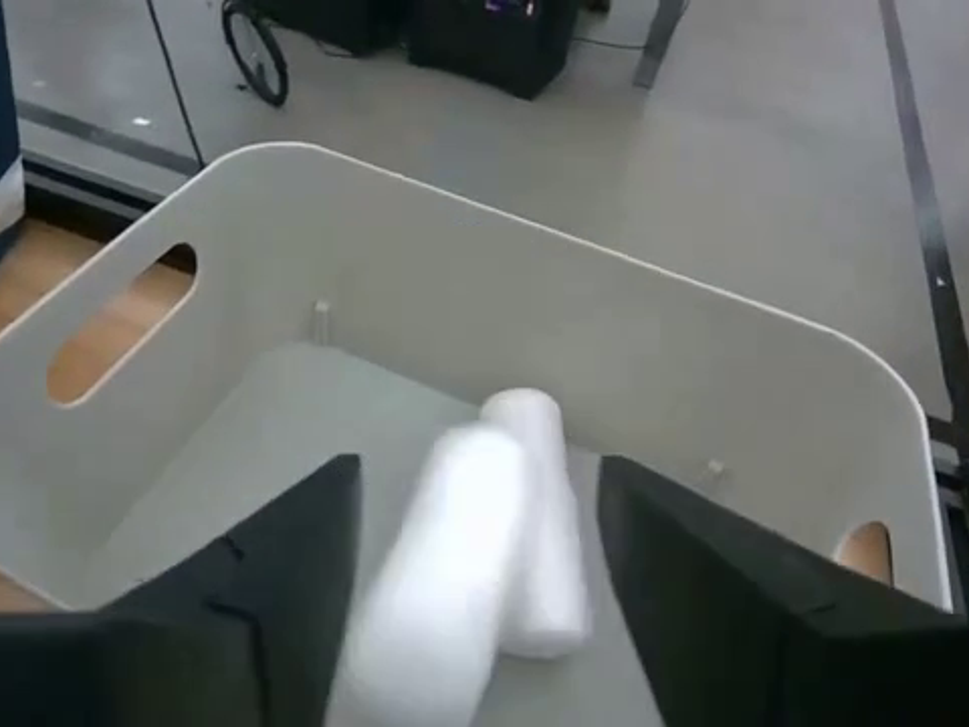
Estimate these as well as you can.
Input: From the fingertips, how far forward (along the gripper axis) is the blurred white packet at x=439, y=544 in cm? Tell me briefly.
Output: Something like 4.3 cm.
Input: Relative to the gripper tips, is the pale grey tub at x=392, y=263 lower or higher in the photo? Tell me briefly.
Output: The pale grey tub at x=392, y=263 is higher in the photo.
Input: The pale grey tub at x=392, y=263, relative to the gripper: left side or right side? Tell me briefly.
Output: left
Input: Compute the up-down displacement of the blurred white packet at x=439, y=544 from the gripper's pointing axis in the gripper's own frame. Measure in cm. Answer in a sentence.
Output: Shift 4.4 cm down to line up.
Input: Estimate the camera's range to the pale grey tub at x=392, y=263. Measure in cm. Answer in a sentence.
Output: I'd estimate 22.1 cm.
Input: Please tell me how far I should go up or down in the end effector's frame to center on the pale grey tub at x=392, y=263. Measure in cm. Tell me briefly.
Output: About 1.0 cm up.
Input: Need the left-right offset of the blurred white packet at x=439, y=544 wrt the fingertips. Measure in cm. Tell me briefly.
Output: Something like 0.8 cm left.
